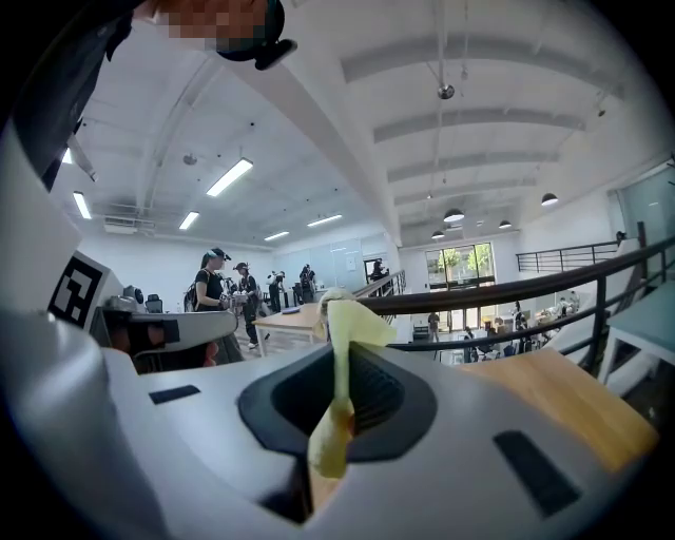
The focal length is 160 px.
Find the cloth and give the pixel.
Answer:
(348, 317)

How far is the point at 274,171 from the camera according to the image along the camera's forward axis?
3.221 meters

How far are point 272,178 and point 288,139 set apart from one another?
1.327m

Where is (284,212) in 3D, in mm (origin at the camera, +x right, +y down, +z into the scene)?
(-2120, -1956, 5400)

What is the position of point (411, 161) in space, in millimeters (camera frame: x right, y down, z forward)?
(1704, -2591, 3345)

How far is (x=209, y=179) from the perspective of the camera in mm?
2780

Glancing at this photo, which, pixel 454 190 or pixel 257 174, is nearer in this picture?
pixel 257 174

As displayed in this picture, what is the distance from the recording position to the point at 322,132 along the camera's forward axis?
91.8 cm

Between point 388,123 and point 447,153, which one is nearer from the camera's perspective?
point 388,123

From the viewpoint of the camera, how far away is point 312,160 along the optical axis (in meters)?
3.116

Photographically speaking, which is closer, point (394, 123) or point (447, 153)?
point (394, 123)

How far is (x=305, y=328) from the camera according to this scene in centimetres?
115.4

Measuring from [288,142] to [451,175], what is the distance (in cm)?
418.7

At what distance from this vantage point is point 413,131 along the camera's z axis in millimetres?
2243

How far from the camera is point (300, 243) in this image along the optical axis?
5916 mm

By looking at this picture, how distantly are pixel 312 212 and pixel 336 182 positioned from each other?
1620 millimetres

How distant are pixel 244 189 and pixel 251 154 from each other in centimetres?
135.6

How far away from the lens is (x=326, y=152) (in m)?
1.129
